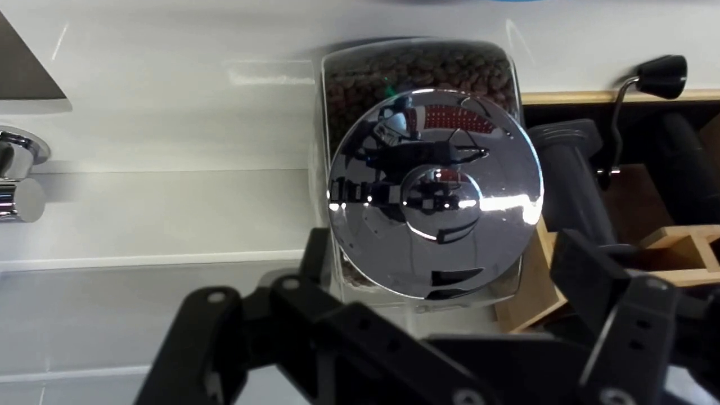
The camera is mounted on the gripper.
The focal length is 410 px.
How far would I have to move to get from the point at (434, 40) to the point at (667, 72) in a straight line (cm)?
22.2 centimeters
Distance from the point at (100, 382) to the point at (52, 93) (cm)?
25.2 centimeters
Does the gap between the lens and the point at (434, 40) exceed 10 centimeters?
yes
I need to know if the point at (386, 49) is closer than 70 centimeters to the camera.
yes
Of the point at (267, 116) and the point at (528, 389), which lies nearer to the camera?
the point at (528, 389)
